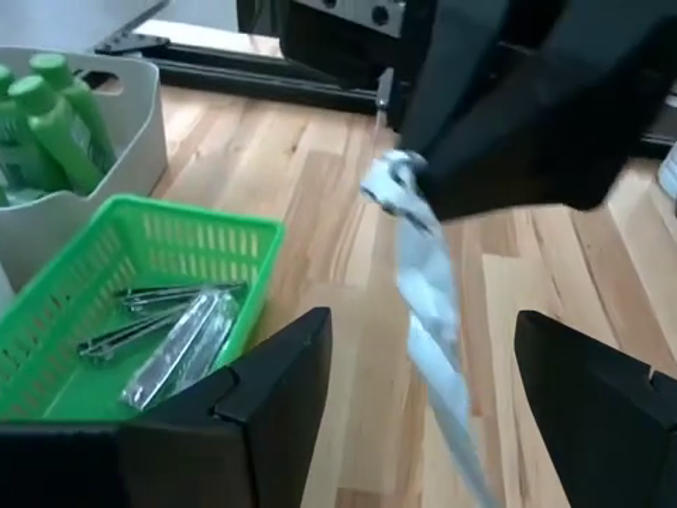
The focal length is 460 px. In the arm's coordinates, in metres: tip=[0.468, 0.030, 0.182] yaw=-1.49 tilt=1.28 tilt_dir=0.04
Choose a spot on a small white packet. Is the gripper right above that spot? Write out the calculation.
Small white packet: pixel (428, 288)
Where the gripper would land: (427, 337)
Gap right in the image ≈ -0.006 m
Gap up in the image ≈ -0.018 m (as if seen from straight overhead; perspective puts the point's pixel above the landing spot)
Image right, in the arm's axes = (cos(yaw), sin(yaw)) = (cos(-1.49), sin(-1.49)) = (0.081, -0.997)
Image up, in the arm's axes = (-sin(yaw), cos(yaw)) = (0.997, 0.081)
Move = gap right × image right + gap up × image up = -0.006 × (0.081, -0.997) + (-0.018) × (0.997, 0.081) = (-0.018, 0.005) m
Target = tip + move = (0.468, 0.030) + (-0.018, 0.005) = (0.450, 0.035) m
Distance to move = √((-0.018)² + 0.005²) = 0.019 m
Lined up (within 0.02 m)? 0.019 < 0.02, so yes
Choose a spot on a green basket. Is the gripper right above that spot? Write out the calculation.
Green basket: pixel (151, 242)
Where the gripper would land: (427, 337)
Gap right in the image ≈ -0.152 m
Gap up in the image ≈ 0.169 m
Image right, in the arm's axes = (cos(yaw), sin(yaw)) = (cos(-1.49), sin(-1.49)) = (0.081, -0.997)
Image up, in the arm's axes = (-sin(yaw), cos(yaw)) = (0.997, 0.081)
Move = gap right × image right + gap up × image up = -0.152 × (0.081, -0.997) + 0.169 × (0.997, 0.081) = (0.156, 0.165) m
Target = tip + move = (0.468, 0.030) + (0.156, 0.165) = (0.624, 0.195) m
Distance to move = √(0.156² + 0.165²) = 0.227 m
Lined up (within 0.02 m)? 0.227 ≥ 0.02, so no
